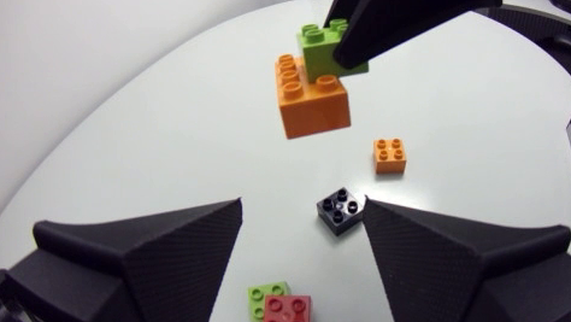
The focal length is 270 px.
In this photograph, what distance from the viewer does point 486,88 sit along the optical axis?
332 mm

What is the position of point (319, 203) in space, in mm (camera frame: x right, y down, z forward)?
(31, 39, 246)

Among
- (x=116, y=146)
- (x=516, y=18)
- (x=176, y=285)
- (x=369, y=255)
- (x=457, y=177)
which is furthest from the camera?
(x=516, y=18)

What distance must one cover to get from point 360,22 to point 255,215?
213 millimetres

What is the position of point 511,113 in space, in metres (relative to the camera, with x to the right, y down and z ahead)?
(0.321, -0.058, 0.287)

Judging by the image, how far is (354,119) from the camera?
0.34 metres

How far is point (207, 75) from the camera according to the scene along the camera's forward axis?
1.629 ft

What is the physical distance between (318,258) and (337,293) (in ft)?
0.12

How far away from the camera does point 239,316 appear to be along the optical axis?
20.4 cm

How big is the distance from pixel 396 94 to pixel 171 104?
0.37 m

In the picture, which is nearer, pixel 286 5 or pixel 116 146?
pixel 116 146

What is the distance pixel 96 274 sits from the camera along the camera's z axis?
48 millimetres

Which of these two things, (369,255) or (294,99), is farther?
(369,255)

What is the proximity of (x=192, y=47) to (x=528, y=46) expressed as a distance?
0.83 m

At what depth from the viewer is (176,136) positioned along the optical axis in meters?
0.38

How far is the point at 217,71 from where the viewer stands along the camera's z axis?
1.638 ft

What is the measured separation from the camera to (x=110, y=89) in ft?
1.82

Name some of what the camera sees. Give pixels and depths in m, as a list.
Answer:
- orange brick (313, 106): 0.118 m
